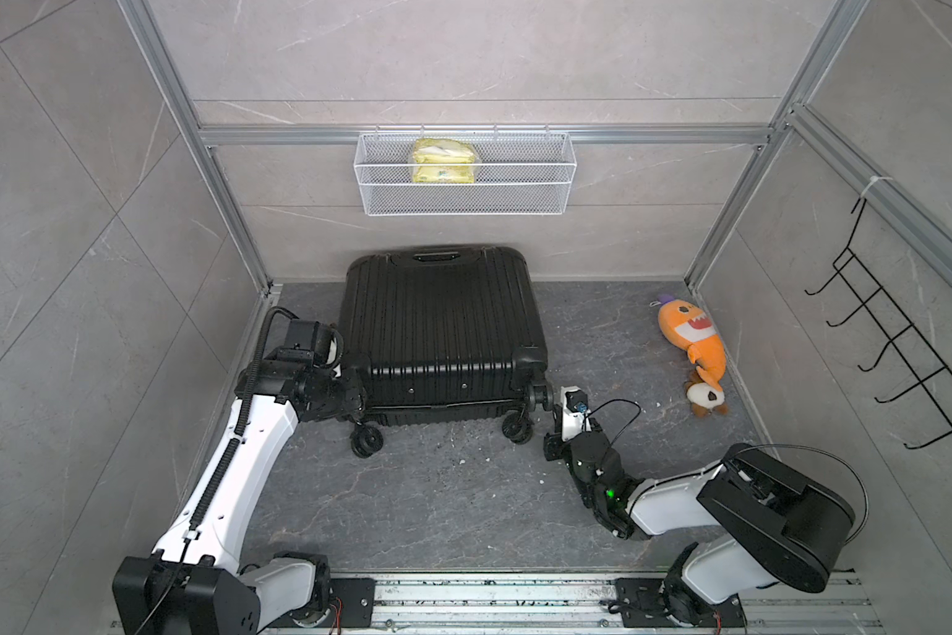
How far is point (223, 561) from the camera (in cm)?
40.5
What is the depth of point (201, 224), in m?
0.986
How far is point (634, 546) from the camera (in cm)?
81.5
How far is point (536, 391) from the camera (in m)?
0.796
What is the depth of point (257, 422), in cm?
49.5
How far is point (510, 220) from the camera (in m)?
1.122
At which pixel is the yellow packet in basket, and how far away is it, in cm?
(435, 159), 89.5 cm
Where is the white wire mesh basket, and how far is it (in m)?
(422, 172), 0.882 m
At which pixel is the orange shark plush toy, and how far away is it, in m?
(686, 326), 1.031 m
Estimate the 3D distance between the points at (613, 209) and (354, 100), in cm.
64.1
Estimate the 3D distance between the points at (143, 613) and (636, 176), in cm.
110.0
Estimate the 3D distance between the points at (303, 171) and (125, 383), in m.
0.554
